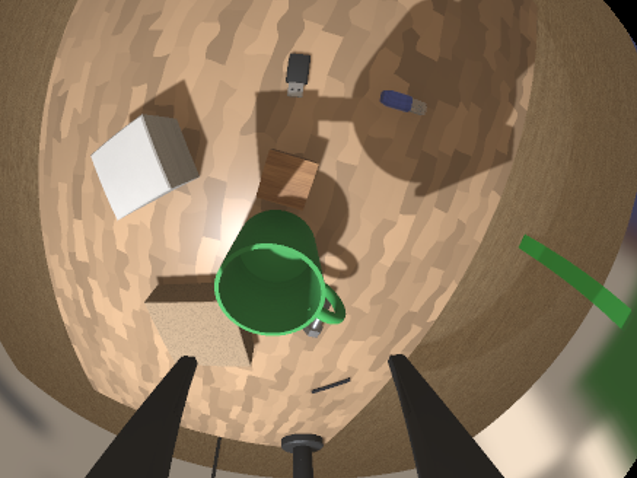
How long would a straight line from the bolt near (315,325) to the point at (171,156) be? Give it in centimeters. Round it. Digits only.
21
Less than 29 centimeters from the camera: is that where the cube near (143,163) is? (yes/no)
yes
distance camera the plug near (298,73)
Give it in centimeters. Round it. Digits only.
16
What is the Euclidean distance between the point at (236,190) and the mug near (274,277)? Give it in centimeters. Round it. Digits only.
9
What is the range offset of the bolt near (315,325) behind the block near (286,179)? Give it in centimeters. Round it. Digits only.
8
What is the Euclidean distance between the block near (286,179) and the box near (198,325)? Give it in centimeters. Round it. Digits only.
16
